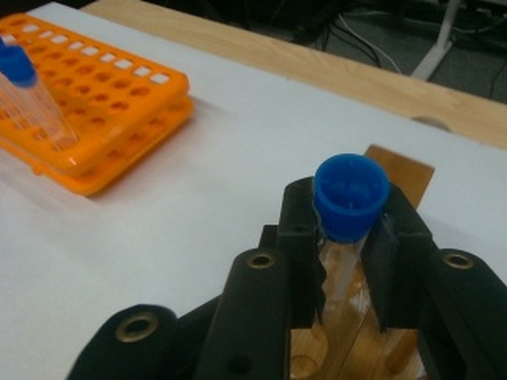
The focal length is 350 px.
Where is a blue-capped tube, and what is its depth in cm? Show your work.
Pixel: (38, 106)
Endpoints: (1, 48), (64, 148)
Size in the image = √((64 - 1)² + (148 - 48)²) = 118 px
True size ≈ 6.8 cm
Depth = focal length × true size / size in the image = 350 × 6.8 / 118 = 20.2 cm
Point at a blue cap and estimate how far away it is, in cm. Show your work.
Pixel: (350, 178)
Endpoints: (351, 154), (351, 241)
Size in the image = 241 - 154 = 87 px
True size ≈ 2.3 cm
Depth = focal length × true size / size in the image = 350 × 2.3 / 87 = 9.3 cm
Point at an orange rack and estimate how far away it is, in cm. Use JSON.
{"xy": [122, 98], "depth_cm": 26.9}
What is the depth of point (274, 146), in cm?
30.2
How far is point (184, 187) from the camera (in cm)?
27.3
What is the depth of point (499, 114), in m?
0.36
